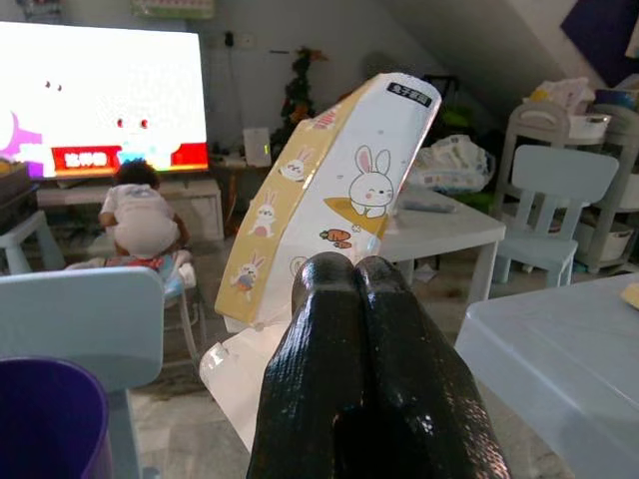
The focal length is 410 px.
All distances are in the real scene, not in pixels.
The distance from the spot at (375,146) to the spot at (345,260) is 0.05 meters.
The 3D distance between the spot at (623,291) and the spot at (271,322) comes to 0.36 meters.
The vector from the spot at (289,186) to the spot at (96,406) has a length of 0.43 meters.
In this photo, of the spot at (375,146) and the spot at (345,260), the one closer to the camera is the spot at (345,260).
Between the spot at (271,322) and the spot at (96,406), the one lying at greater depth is the spot at (96,406).
